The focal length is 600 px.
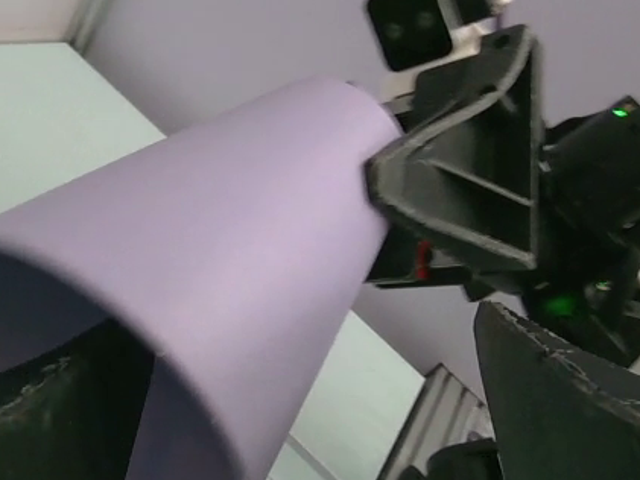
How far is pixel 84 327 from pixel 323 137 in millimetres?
83

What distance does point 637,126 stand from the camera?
276 millimetres

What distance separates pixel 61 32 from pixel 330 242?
0.879 metres

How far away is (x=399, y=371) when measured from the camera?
0.778 m

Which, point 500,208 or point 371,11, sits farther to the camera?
point 371,11

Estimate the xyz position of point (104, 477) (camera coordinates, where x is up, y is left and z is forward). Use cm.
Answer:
(-4.6, 4.2, 11.5)

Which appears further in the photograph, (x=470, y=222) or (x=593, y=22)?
(x=593, y=22)

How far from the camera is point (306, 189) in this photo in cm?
15.1

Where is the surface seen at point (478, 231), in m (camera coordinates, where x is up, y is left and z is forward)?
(0.003, -0.056, 0.209)

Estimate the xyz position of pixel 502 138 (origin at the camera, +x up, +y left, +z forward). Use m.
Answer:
(0.040, -0.072, 0.233)

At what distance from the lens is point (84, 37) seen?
2.939 ft

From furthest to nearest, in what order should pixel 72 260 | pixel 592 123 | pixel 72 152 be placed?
pixel 72 152
pixel 592 123
pixel 72 260

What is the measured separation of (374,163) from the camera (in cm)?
17.5

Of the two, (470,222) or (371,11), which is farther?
(371,11)

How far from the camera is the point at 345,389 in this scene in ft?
2.266

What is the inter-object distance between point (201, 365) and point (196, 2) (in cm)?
81.5

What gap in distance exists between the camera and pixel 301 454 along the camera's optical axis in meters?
0.525

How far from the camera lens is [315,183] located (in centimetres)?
15.5

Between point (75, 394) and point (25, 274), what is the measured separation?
0.046 m

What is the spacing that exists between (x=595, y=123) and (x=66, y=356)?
26.4 cm

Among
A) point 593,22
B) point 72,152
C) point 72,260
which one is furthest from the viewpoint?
point 72,152

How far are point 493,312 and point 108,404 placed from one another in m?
0.086

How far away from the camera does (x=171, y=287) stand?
107 millimetres
